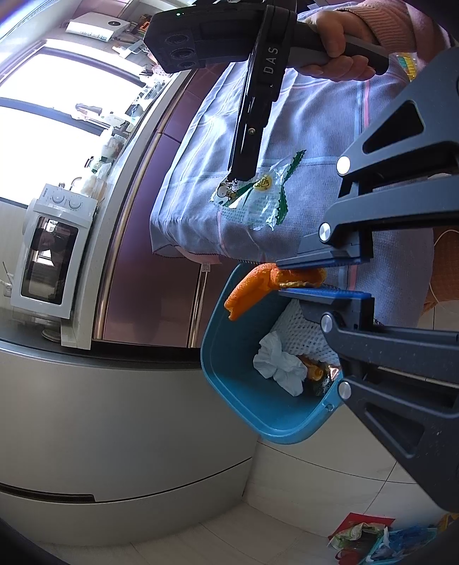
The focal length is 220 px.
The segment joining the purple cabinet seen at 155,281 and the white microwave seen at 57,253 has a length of 383 millimeters.
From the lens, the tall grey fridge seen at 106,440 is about 386 millimeters away.
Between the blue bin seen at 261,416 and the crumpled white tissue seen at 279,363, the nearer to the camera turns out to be the blue bin.
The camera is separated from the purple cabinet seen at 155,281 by 631 millimeters.
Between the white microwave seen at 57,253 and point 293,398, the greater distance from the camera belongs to the white microwave seen at 57,253.
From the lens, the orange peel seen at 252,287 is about 146 millimeters away.
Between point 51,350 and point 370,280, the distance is 641 millimeters.
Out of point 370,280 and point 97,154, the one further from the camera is point 97,154.
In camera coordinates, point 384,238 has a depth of 121 millimeters.
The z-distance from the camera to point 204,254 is 319 millimeters.
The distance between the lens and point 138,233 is 590 millimeters.
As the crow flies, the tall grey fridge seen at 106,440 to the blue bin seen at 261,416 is 471 millimeters.
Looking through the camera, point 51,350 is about 396 millimeters away.
